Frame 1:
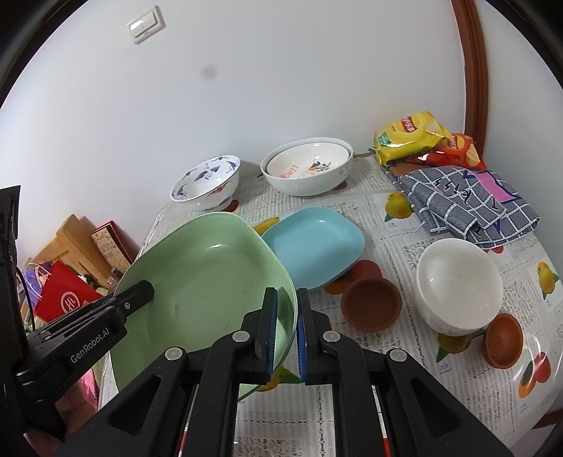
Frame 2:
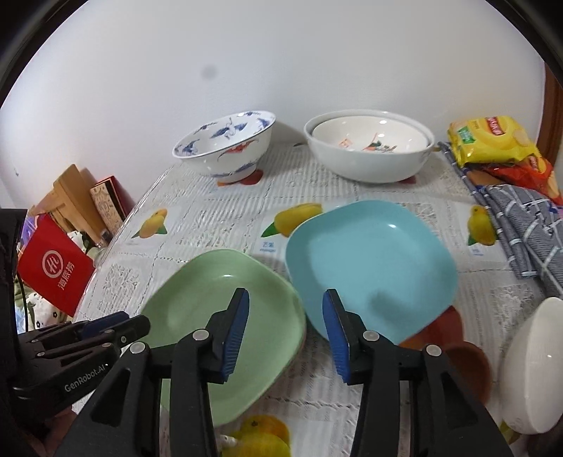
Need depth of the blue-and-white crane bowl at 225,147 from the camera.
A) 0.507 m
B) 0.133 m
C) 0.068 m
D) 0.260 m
D) 0.260 m
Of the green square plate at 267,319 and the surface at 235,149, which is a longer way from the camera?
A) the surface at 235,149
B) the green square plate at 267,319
A) the surface at 235,149
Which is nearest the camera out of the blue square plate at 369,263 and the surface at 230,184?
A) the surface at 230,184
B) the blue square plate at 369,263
B) the blue square plate at 369,263
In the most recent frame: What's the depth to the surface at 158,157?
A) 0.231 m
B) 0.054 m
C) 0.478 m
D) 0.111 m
C) 0.478 m
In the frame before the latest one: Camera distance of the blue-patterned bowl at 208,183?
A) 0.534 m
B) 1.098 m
A) 0.534 m
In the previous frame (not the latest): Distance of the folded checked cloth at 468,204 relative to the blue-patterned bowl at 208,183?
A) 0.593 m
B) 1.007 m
A) 0.593 m
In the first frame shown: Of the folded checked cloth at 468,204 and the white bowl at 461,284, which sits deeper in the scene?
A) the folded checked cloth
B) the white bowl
A) the folded checked cloth
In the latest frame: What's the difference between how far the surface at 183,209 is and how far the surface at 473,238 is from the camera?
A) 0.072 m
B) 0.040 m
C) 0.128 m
C) 0.128 m
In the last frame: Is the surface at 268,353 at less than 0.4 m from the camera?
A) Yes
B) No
A) Yes
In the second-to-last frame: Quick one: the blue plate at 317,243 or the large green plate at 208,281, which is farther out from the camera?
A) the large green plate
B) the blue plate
B) the blue plate
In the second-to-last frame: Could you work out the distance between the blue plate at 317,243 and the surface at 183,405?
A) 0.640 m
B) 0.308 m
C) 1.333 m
B) 0.308 m
